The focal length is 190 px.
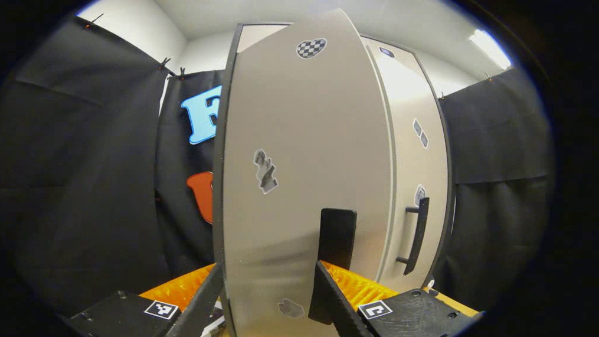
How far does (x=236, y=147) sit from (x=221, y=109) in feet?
0.31

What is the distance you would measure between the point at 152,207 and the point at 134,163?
0.25 metres

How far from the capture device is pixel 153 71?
60.4cm

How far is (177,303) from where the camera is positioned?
61 mm

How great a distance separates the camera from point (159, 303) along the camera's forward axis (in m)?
0.05

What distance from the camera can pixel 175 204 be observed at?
2.519ft

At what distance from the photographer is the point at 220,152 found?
0.30 meters

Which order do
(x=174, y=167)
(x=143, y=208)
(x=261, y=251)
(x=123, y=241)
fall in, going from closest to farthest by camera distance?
(x=261, y=251) < (x=123, y=241) < (x=143, y=208) < (x=174, y=167)

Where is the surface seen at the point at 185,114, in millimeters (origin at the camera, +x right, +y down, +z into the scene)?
(-553, -319, 795)

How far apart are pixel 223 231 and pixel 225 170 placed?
117mm

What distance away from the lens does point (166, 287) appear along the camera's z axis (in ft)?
0.24

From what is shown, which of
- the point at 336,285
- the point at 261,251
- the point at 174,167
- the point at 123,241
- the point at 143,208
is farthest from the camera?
the point at 174,167

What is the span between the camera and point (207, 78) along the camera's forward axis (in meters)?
0.83

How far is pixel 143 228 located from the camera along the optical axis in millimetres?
588

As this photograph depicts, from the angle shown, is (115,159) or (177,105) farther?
(177,105)

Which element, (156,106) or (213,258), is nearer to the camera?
(156,106)

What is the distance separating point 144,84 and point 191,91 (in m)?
0.27

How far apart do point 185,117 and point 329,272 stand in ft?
3.17

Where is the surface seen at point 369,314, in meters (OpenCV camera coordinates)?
(0.036, 0.074, 0.058)

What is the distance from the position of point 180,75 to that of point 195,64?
48.8cm

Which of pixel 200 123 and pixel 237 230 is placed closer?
pixel 237 230

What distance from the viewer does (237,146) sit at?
28.7cm

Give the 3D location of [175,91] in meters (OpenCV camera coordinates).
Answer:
(-0.640, -0.495, 0.787)
